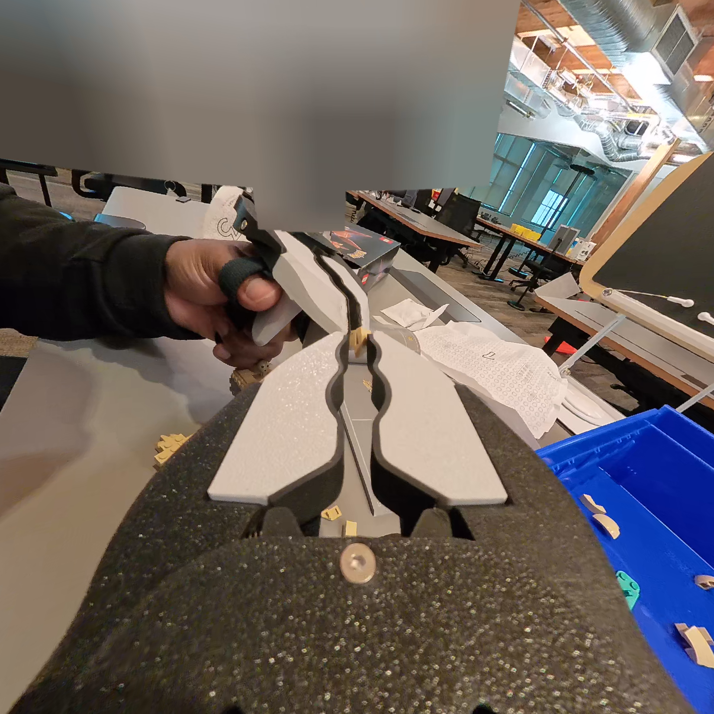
- camera to the point at column 456, row 357 distance pls
I need it in cm.
- It's about 43.6 centimeters away.
- Range to the point at column 518, row 479 (cm)?
- Estimated at 6.8 centimeters.
- Depth of the point at column 50, row 382 from the viewer (cm)?
- The point at column 50, row 382 sits about 24.3 centimeters away.
